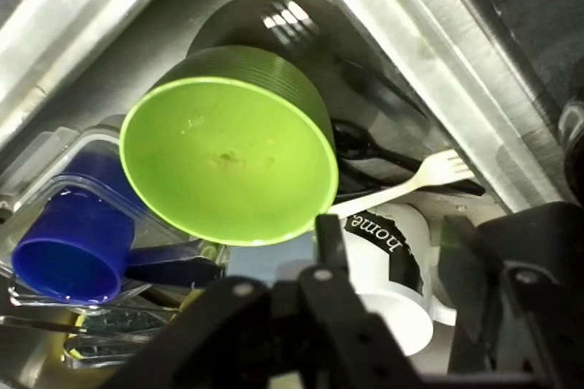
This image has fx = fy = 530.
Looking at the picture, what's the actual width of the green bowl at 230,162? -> 14.0 cm.
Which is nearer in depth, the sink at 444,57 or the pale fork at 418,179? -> The sink.
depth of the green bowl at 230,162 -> 39.7 cm.
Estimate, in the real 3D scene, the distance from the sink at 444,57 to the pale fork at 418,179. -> 20.3 cm.
